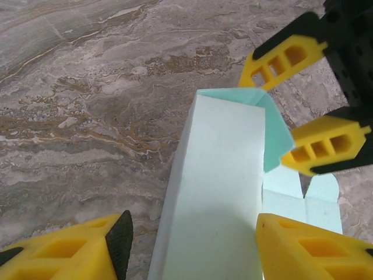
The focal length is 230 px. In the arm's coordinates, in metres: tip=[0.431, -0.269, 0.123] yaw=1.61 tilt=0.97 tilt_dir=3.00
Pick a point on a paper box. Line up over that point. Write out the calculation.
Paper box: at (215, 187)
Where the gripper would land: (192, 226)
Offset right in the image ≈ 0.011 m
Offset up in the image ≈ 0.017 m
Image right, in the arm's axes = (cos(yaw), sin(yaw)) = (cos(1.61), sin(1.61)) = (-0.039, 0.999)
Image up, in the arm's axes = (-sin(yaw), cos(yaw)) = (-0.999, -0.039)
Move = offset right × image right + offset up × image up = 0.011 × (-0.039, 0.999) + 0.017 × (-0.999, -0.039) = (-0.017, 0.010) m
Goal = tip + move = (0.431, -0.269) + (-0.017, 0.010) = (0.414, -0.259) m
Length of the move = √((-0.017)² + 0.010²) = 0.01972 m
Lined up before moving (within 0.02 m)? 0.01972 < 0.02, so yes
